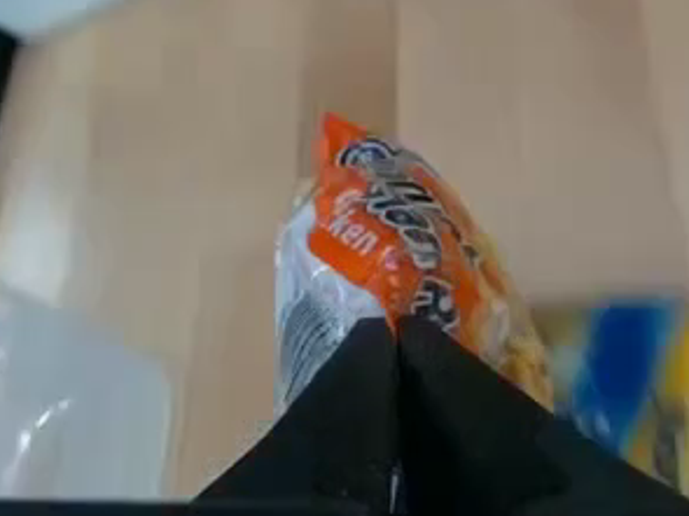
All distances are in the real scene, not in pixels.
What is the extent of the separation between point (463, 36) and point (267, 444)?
0.817 feet

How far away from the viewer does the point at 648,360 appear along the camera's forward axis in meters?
0.191

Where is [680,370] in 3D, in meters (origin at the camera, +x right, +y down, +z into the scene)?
(0.080, 0.027, 0.186)

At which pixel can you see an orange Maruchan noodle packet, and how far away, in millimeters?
[409,248], 128 millimeters

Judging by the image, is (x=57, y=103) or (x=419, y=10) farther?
(x=57, y=103)

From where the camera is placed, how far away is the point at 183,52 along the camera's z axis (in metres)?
0.389

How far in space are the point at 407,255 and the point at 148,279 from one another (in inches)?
9.28

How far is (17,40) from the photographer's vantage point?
1.628 ft

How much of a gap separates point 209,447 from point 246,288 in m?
0.063

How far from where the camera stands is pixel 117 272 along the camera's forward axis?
35.4cm

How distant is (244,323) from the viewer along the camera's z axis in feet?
0.983

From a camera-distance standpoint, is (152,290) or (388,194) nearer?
(388,194)

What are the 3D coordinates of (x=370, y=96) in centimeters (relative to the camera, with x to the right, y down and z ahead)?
(1.0, -6.6, 30.5)

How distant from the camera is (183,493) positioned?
0.287 meters

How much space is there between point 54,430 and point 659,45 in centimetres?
29.0

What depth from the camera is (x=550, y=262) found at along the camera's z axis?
239mm

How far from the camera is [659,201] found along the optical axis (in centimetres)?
22.7

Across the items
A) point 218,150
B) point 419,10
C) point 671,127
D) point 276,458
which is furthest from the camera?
point 218,150
